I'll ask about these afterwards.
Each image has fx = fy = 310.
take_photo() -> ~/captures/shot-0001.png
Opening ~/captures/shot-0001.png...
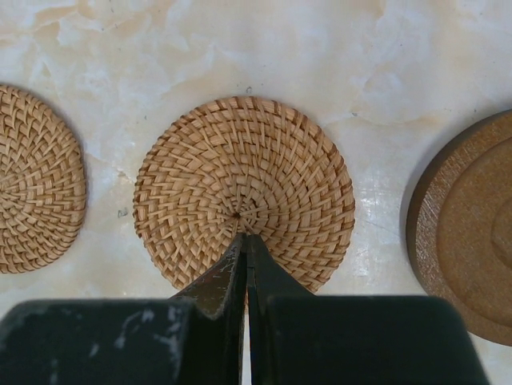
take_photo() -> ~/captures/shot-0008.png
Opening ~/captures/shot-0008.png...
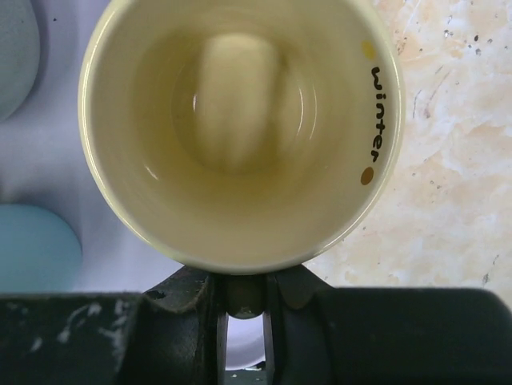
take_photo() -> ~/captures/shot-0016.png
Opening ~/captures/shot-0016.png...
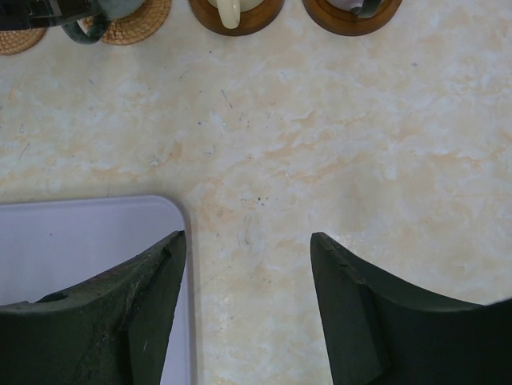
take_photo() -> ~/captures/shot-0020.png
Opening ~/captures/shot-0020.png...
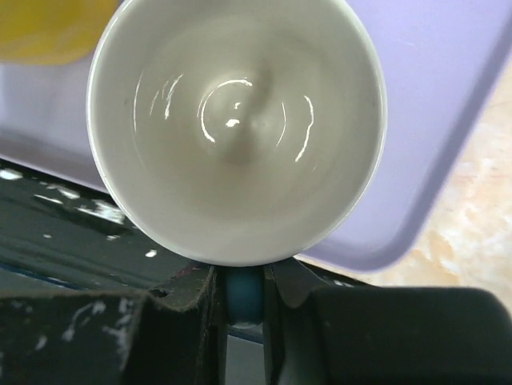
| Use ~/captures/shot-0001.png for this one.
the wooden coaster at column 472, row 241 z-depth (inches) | 5 |
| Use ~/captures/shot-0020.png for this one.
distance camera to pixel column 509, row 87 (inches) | 8 |
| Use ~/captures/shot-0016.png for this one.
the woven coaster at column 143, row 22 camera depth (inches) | 14 |
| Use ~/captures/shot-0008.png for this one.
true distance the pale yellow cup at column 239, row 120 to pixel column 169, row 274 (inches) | 4 |
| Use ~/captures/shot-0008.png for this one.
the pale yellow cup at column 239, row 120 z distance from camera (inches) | 6 |
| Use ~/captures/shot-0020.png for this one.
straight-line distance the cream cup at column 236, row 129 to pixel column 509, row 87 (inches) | 7 |
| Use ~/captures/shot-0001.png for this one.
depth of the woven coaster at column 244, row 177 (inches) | 6 |
